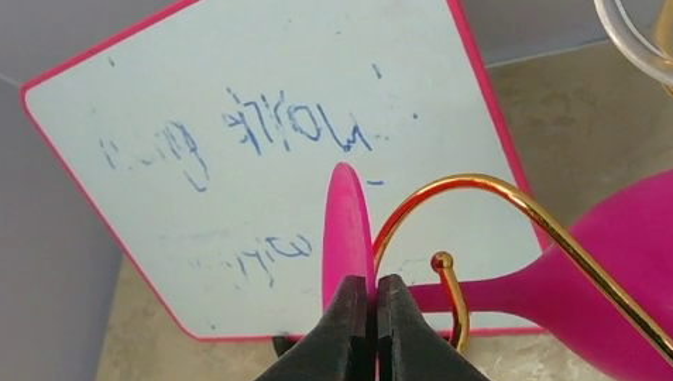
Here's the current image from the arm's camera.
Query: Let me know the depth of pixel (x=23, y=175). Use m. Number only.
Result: 0.785
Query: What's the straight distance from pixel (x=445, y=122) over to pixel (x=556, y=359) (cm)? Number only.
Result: 20.7
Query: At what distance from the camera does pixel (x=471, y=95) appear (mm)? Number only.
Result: 353
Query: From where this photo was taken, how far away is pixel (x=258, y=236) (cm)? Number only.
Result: 51.2
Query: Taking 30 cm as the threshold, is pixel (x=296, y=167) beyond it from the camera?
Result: yes
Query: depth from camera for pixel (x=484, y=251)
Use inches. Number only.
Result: 16.1
